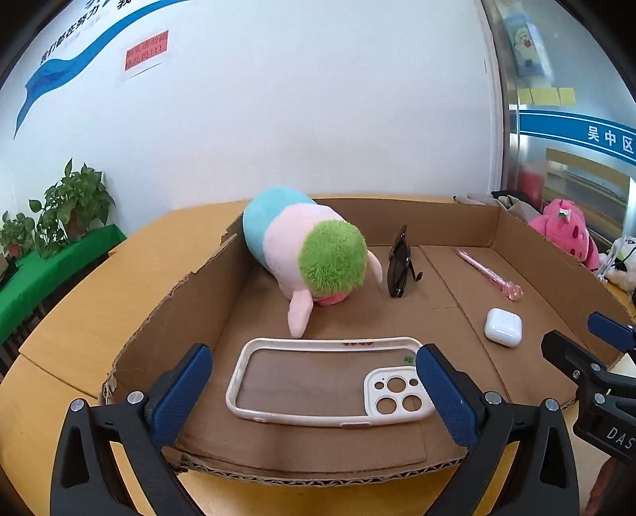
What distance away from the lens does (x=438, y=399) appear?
79mm

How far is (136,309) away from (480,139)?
109.9 centimetres

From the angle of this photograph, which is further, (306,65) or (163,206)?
(163,206)

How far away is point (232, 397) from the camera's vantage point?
0.155m

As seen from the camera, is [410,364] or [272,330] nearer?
[410,364]

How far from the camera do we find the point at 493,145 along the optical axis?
0.646 m

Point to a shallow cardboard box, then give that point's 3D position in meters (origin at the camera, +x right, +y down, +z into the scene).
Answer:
(167, 318), at (-0.100, 0.029, 0.147)

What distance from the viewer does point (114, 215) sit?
2.622 feet

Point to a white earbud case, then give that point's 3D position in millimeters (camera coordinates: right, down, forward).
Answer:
[503,328], at (179, 49, 173)

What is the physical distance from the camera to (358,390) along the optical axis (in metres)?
0.165

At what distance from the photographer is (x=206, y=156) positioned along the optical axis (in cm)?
71.1

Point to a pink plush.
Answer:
(565, 234)

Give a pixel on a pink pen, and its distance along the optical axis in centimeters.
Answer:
[489,274], 27.6 centimeters

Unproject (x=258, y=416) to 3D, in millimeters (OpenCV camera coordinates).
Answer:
(-36, 96, 144)

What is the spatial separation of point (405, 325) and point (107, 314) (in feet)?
1.262

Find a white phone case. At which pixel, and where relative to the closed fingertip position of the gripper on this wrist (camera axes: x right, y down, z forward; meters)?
(330,383), offset (0.014, 0.046, 0.041)

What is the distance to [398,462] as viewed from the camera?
112 mm

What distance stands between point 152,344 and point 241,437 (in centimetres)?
8.4

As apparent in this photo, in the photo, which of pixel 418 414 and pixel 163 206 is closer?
pixel 418 414

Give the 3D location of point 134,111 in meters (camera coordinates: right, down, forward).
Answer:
(-0.686, -0.636, 0.590)

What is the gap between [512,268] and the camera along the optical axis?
305 millimetres

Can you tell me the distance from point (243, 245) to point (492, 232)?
0.428 metres
